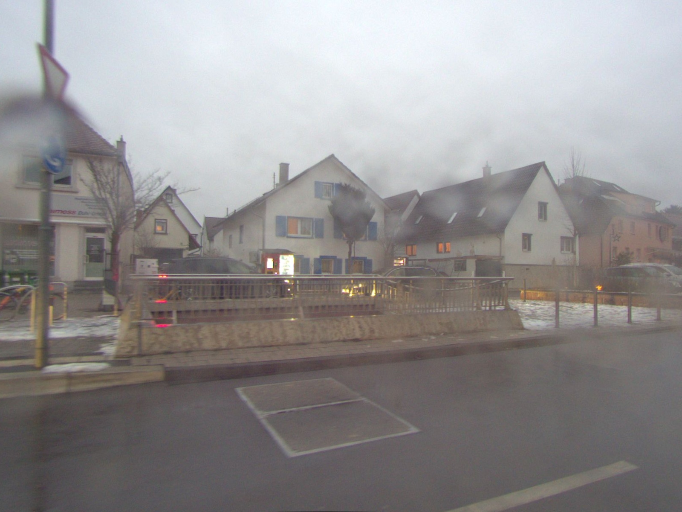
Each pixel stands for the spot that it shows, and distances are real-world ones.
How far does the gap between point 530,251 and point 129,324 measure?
3205 centimetres

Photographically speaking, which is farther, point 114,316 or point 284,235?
point 284,235

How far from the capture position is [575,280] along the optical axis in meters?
18.8

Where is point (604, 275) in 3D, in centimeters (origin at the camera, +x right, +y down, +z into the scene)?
(1047, 74, 1704)

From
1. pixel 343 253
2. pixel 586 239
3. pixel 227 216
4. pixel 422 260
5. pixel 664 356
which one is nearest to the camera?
pixel 664 356

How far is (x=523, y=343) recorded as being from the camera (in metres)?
7.91

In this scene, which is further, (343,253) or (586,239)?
(586,239)

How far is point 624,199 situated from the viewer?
47.6 meters

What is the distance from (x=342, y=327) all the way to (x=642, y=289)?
13202 mm

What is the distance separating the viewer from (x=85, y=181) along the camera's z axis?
1910cm

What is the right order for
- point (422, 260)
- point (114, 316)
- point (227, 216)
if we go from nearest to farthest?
1. point (114, 316)
2. point (227, 216)
3. point (422, 260)

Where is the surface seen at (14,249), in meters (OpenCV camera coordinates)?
(-14.47, -0.29, 18.13)

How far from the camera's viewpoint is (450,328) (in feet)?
26.6

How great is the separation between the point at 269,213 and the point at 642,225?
42.2 m

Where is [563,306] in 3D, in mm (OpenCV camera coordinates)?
(7530, 1661, 14436)

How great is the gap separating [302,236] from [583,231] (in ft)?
104

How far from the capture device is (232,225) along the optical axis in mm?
31432

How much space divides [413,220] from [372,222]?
639 inches

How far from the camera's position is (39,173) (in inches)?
191

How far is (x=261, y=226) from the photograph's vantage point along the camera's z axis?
24.7 metres

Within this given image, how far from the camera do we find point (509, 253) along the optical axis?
31.5 metres

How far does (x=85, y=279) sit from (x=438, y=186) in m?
33.2

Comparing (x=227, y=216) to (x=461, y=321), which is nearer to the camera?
(x=461, y=321)
